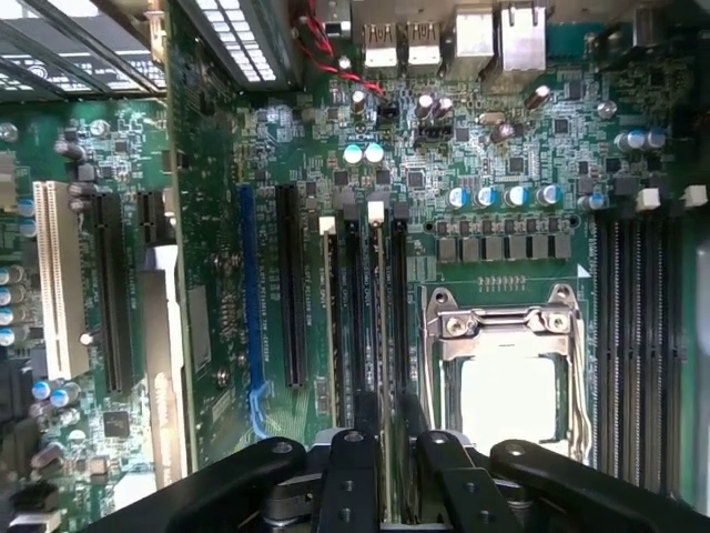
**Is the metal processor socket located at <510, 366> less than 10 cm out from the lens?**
Nope.

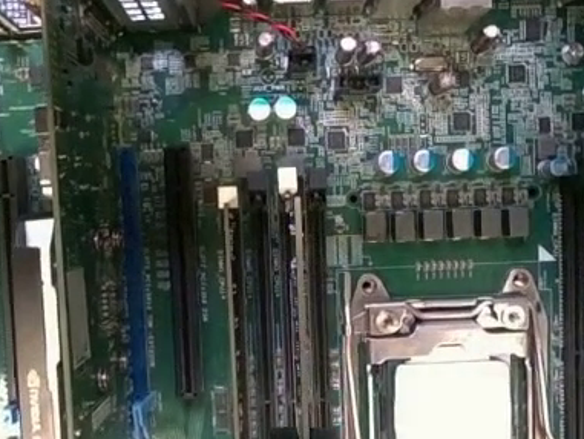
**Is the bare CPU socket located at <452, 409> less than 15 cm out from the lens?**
Nope.

